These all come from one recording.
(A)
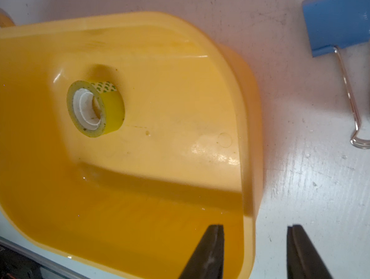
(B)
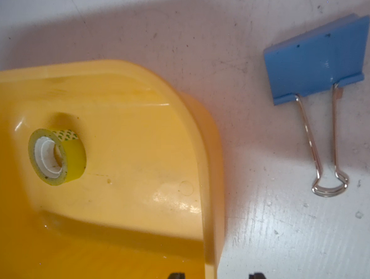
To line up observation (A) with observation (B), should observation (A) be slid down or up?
Down.
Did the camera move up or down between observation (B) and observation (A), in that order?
Down.
